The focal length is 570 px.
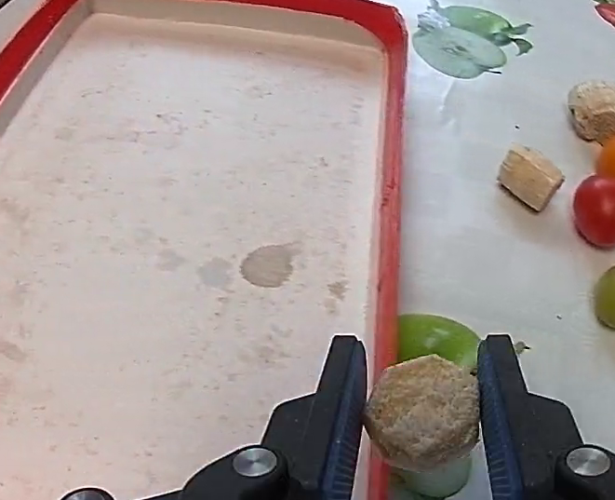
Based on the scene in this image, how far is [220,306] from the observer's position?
216 millimetres

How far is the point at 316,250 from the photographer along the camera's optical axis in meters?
0.23

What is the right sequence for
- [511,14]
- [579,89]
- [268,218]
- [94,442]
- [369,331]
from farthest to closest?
[511,14]
[579,89]
[268,218]
[369,331]
[94,442]

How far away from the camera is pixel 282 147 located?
0.27m

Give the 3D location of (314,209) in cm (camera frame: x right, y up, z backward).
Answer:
(0.3, 1.7, -24.7)

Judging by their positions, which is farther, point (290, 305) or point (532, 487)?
point (290, 305)

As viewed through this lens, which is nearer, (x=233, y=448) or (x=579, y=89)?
(x=233, y=448)

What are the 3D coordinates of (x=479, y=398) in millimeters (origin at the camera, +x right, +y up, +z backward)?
(33, -30, -108)

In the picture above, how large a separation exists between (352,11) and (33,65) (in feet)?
0.61

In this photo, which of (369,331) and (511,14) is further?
(511,14)

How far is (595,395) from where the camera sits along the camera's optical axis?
0.661ft

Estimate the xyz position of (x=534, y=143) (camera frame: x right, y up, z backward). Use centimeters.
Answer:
(12.1, 5.7, -28.7)

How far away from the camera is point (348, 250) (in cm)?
23.6

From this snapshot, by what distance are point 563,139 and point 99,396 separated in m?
0.26

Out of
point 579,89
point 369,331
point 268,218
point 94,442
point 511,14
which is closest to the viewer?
point 94,442

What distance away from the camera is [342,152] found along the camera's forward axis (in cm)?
26.9

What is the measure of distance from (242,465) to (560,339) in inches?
6.80

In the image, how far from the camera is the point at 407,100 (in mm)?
301

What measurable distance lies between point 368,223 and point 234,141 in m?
0.08

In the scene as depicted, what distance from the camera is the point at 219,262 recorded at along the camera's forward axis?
0.748 ft

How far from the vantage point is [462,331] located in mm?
218

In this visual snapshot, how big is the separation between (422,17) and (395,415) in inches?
12.39

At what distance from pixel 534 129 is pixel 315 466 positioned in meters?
0.26
